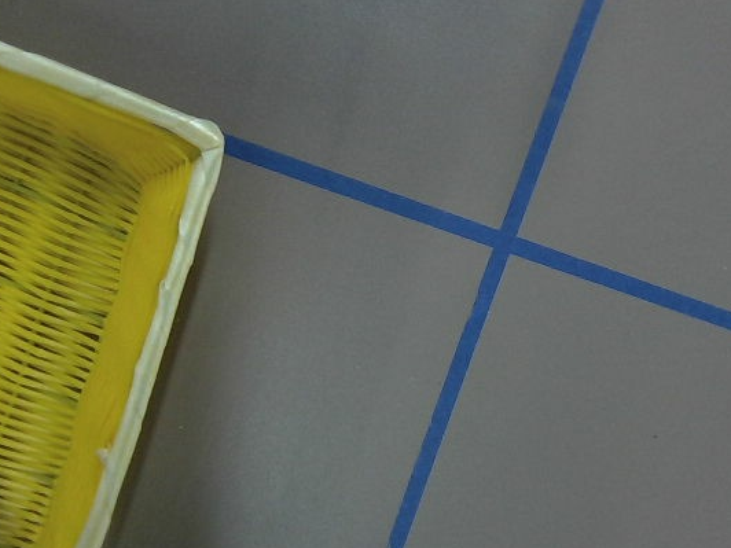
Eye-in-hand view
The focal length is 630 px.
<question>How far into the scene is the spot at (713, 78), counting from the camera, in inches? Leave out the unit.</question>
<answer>13.9</answer>
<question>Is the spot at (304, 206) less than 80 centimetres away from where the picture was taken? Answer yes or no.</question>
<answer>Yes.</answer>
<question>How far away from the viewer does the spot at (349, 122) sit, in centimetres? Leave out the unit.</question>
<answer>33.7</answer>
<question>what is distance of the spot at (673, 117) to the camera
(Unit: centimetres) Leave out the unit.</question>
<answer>35.3</answer>
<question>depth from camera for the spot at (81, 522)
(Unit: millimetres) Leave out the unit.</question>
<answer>280</answer>
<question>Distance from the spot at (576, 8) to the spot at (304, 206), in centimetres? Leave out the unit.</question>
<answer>18.2</answer>
